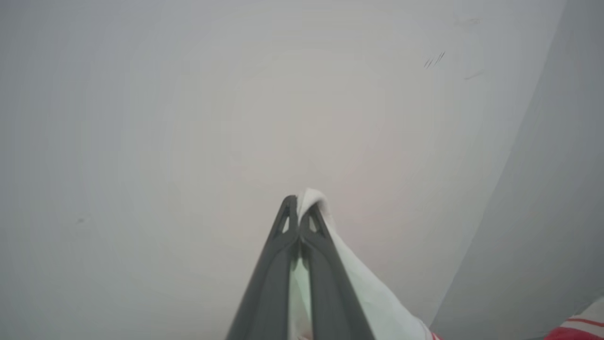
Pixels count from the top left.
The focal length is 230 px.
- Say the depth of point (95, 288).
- 374 mm
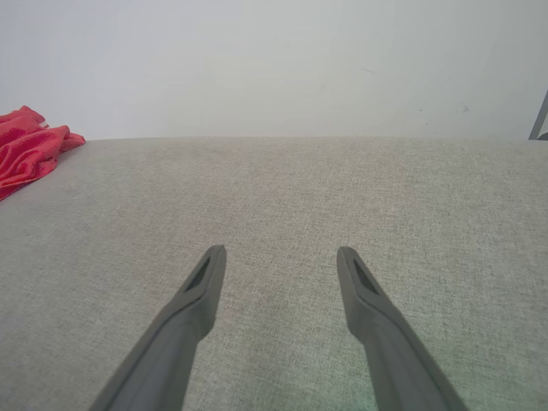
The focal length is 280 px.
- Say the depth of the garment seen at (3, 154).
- 367 mm
